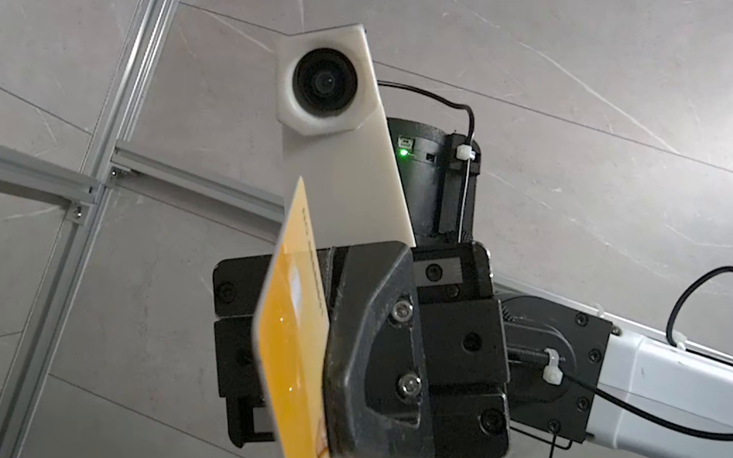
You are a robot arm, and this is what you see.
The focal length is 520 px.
How far does the point at (177, 254) sit from the point at (325, 343)? In centimetres, please. Answer in JSON.
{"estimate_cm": 59.1}
The point at (322, 105) from the point at (536, 30), distance? In centimetres, please. Answer in JSON.
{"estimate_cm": 60.8}
Quick one: depth of the point at (536, 30)? In centimetres, please. Answer in JSON.
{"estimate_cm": 70.2}
Based on this photo, what's the distance between the point at (653, 363) and the point at (2, 285)? In centimetres, please. Answer in JSON.
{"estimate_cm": 61.9}
Identify the one closer to the camera: the point at (322, 105) or the point at (325, 343). Answer in JSON.
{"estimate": "point at (325, 343)"}
